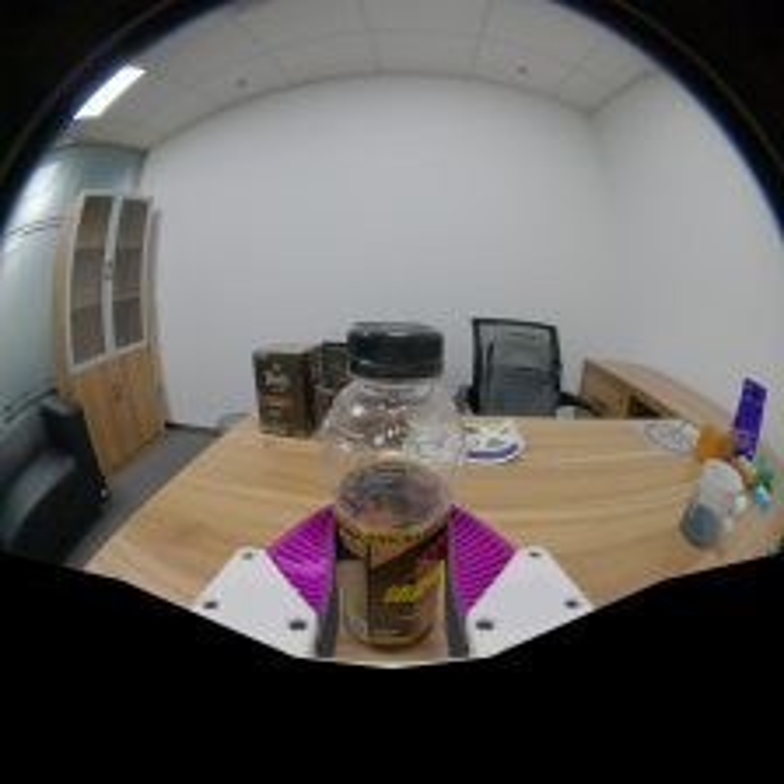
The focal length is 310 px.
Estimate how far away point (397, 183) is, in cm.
141.7
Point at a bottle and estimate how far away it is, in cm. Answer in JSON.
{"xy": [393, 442], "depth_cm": 10.3}
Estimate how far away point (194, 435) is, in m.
2.045
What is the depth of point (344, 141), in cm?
134.0
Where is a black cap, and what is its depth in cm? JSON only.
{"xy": [376, 348], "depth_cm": 10.2}
